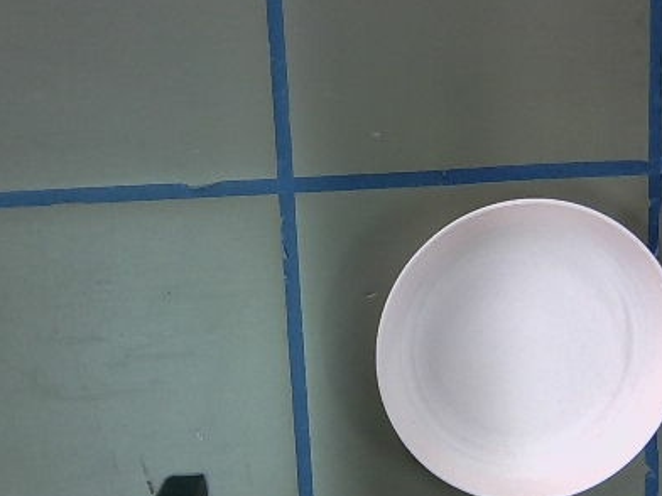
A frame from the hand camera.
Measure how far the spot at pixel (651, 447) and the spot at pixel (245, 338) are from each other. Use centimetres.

29 cm.

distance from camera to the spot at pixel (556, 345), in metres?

0.51 m.

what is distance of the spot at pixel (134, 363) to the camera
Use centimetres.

52 cm.

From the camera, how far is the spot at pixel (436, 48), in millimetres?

498 mm.

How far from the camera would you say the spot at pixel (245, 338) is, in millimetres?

516 mm.

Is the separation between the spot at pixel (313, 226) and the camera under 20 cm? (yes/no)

No.

